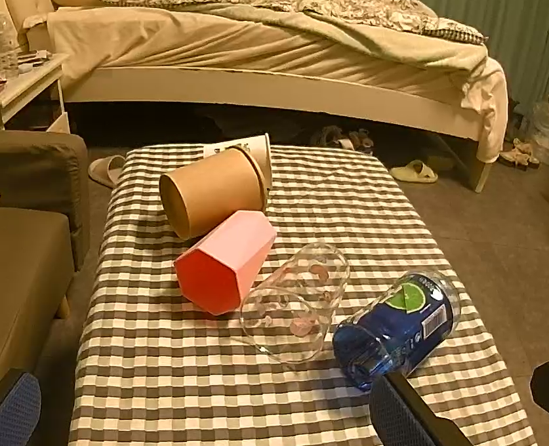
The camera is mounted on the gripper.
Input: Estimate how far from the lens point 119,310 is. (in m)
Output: 0.333 m
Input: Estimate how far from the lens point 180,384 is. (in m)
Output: 0.290 m
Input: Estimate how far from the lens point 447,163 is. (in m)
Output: 1.843 m
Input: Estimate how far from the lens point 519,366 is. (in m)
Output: 0.979 m
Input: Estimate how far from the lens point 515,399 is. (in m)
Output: 0.316 m
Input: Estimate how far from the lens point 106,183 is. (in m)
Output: 1.366 m
